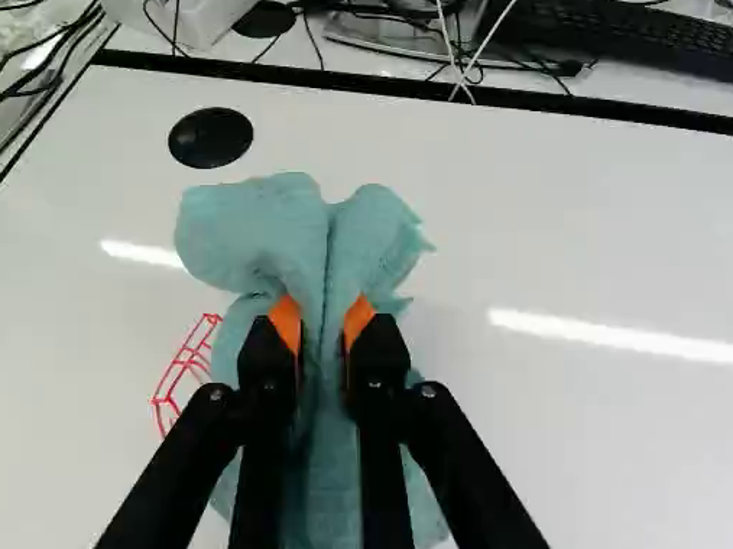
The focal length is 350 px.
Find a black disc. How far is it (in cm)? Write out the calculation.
Pixel: (210, 139)
Edges: (168, 137), (252, 137)
Size in pixels = 252 - 168 = 84 px
True size ≈ 8.5 cm
Distance = focal length * true size / size in pixels = 350 * 8.5 / 84 = 35.4 cm
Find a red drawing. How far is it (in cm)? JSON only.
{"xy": [177, 379], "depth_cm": 24.0}
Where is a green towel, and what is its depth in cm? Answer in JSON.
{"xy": [253, 234], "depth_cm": 16.0}
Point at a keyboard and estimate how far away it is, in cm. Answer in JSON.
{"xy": [657, 31], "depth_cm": 41.1}
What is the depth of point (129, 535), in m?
0.08
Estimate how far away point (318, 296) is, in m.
0.15
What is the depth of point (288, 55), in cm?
42.1
